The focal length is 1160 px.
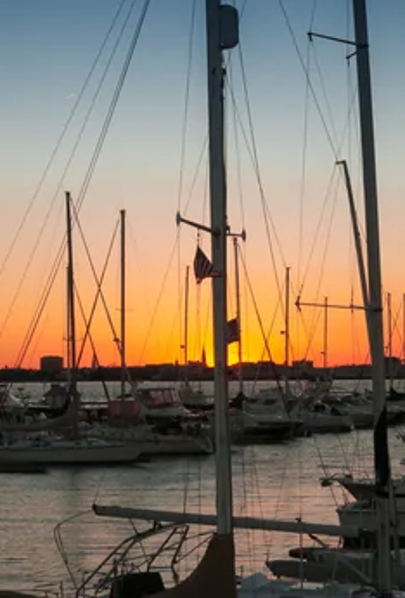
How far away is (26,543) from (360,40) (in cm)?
2402

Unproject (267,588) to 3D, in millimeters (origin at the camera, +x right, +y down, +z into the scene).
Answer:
(1080, 4806, 19463)

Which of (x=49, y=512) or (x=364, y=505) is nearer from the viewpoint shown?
(x=364, y=505)

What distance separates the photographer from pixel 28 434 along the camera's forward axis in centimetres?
7287

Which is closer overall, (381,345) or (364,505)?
(381,345)

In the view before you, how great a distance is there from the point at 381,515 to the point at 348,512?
1333 centimetres

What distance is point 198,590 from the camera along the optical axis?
1470cm

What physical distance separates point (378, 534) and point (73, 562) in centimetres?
1841

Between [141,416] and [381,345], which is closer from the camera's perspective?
[381,345]

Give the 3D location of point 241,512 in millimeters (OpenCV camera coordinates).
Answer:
(1555, 8499, 46602)

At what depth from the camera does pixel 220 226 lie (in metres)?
16.0

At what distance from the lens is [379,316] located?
2157 cm

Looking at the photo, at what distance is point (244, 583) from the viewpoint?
19.6 meters

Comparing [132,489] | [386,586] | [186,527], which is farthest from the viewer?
[132,489]

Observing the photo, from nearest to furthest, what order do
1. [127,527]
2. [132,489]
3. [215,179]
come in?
[215,179]
[127,527]
[132,489]

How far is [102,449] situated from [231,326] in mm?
49300

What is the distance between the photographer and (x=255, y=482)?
5997cm

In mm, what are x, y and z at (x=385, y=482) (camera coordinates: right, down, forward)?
(3207, 3218, 20470)

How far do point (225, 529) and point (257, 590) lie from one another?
4274 millimetres

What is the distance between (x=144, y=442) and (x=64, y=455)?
6.04m

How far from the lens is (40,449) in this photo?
211ft

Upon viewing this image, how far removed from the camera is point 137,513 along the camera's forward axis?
23386 mm

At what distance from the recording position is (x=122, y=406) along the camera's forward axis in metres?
77.6
